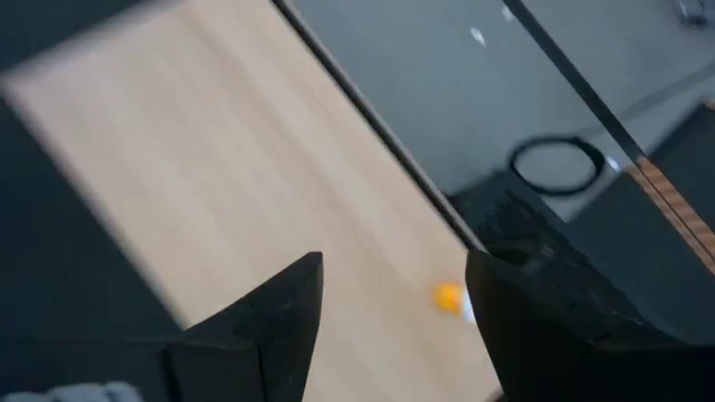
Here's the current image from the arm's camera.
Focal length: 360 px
Quick one: lateral offset from the jaws to the small bottle?
A) 60 mm to the left B) 60 mm to the right
=> B) 60 mm to the right
In gripper-forward terms, how far away is the small bottle from the tips?
A) 62 mm B) 91 mm C) 134 mm D) 42 mm
=> C) 134 mm
